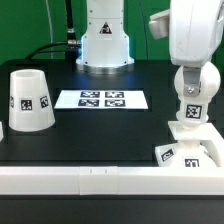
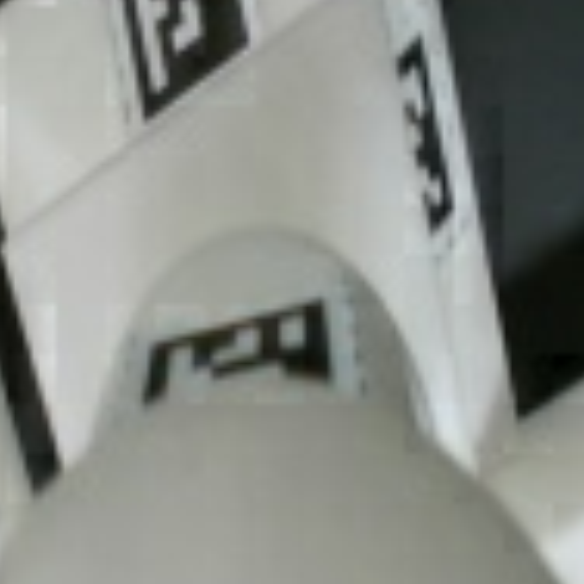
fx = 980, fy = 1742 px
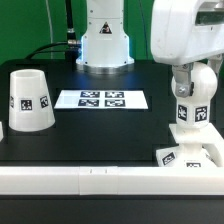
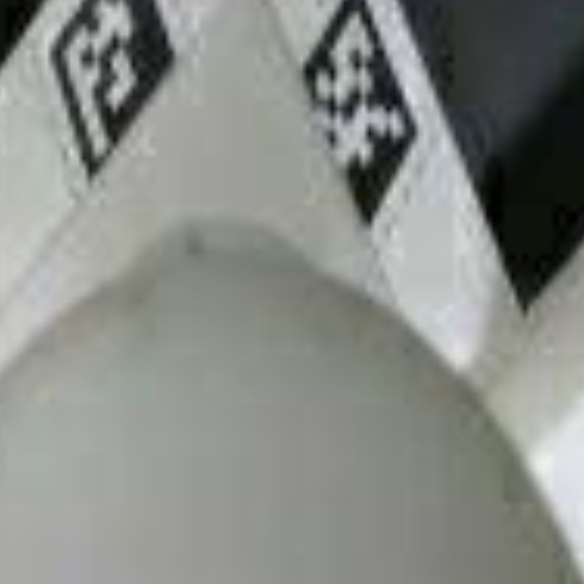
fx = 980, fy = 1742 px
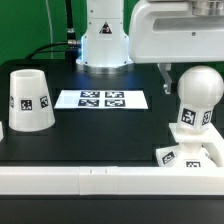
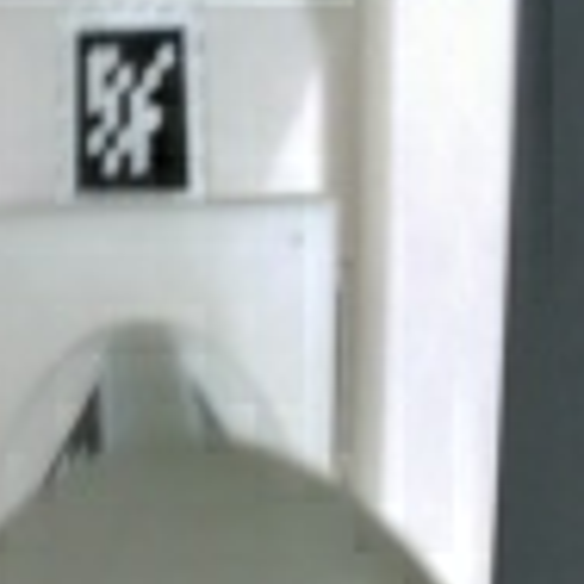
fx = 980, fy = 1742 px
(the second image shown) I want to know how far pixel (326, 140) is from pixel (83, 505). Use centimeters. 6.6 cm.
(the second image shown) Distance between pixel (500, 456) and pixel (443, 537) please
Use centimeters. 13.1 cm.
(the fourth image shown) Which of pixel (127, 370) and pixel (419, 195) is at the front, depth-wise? Pixel (127, 370).
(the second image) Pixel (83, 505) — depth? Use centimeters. 7.6 cm.
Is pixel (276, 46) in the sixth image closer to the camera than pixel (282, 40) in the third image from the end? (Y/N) N.
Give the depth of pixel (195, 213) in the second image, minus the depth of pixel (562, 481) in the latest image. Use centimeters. -7.7 cm.
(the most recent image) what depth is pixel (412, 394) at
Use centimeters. 17.5 cm.
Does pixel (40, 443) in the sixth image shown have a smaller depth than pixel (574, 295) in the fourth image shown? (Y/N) Y.
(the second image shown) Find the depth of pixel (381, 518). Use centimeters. 7.3 cm.
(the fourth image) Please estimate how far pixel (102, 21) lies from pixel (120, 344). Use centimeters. 11.4 cm.
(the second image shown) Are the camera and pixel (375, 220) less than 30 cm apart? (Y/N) Y.
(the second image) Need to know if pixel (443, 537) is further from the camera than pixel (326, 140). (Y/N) N.
